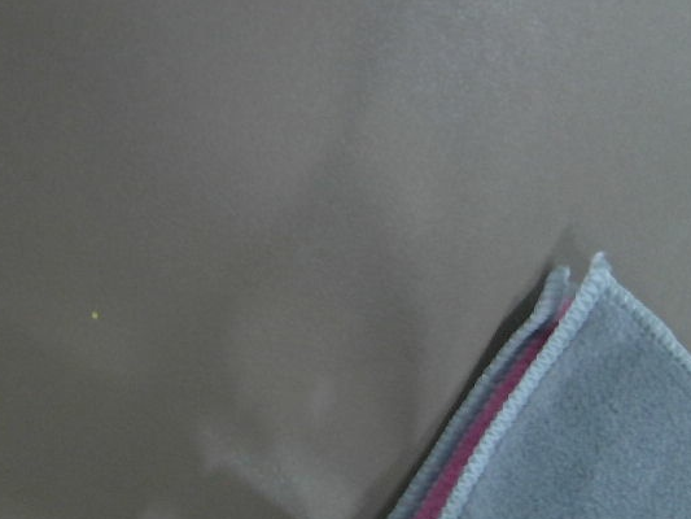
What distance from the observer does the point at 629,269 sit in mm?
187

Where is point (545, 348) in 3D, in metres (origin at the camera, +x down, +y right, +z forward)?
(0.025, 0.056, 0.169)

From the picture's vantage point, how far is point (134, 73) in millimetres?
126

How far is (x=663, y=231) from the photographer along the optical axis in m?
0.191

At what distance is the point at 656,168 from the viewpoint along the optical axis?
18.6 centimetres

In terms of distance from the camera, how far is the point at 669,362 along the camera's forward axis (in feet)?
0.629

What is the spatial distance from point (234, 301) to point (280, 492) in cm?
5.1

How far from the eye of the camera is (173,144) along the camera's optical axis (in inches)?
5.15

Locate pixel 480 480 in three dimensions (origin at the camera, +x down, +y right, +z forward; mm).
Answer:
(62, 38, 167)

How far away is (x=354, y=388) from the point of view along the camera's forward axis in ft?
0.512

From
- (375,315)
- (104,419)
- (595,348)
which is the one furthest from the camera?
(595,348)

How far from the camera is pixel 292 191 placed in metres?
0.142

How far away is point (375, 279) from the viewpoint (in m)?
0.154

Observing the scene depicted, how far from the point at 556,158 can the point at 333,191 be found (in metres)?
0.069

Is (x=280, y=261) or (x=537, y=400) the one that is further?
(x=537, y=400)

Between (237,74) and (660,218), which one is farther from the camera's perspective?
(660,218)

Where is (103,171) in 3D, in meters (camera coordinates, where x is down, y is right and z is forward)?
(-0.018, -0.050, 0.126)

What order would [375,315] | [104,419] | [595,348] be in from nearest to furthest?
1. [104,419]
2. [375,315]
3. [595,348]

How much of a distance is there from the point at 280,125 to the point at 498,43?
6.4 centimetres

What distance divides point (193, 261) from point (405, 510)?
0.088 m

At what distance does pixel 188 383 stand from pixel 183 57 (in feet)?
0.237

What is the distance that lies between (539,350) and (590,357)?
2.0cm

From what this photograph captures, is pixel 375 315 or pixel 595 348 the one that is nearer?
pixel 375 315
